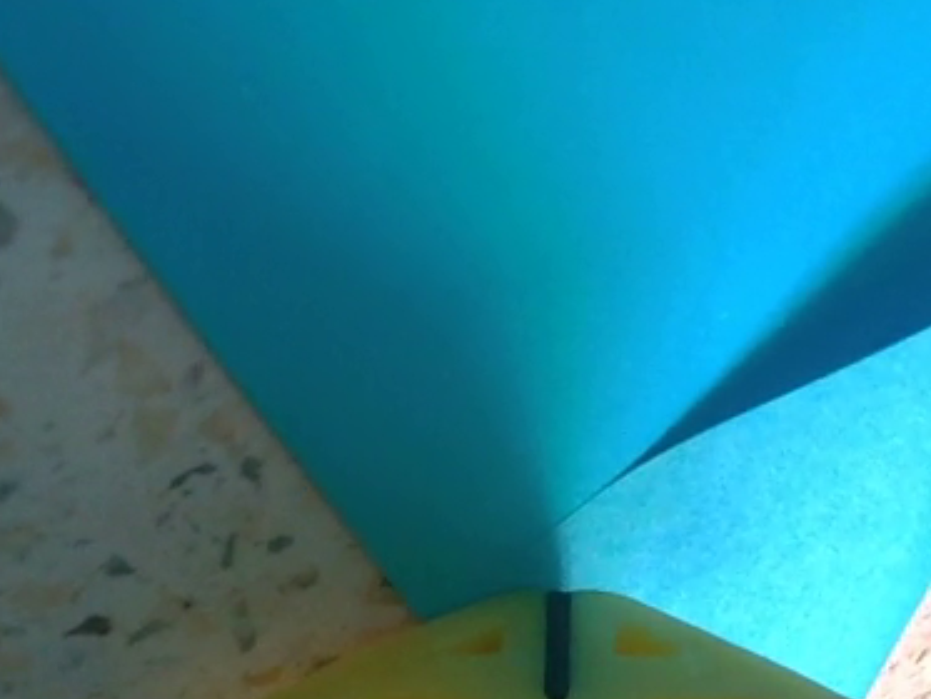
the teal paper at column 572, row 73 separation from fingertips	2 in
